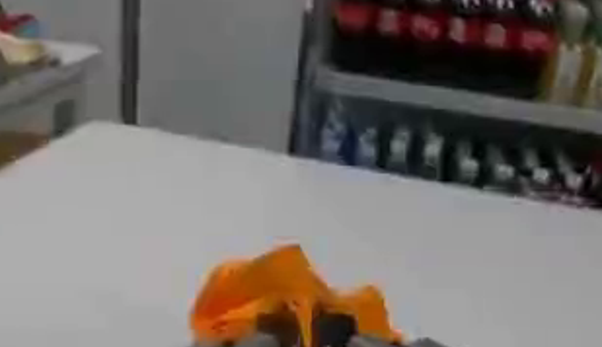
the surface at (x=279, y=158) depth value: 68 centimeters
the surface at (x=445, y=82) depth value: 132 centimeters
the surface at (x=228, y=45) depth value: 197 centimeters
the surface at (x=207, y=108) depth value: 205 centimeters
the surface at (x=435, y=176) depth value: 138 centimeters
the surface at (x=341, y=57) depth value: 137 centimeters
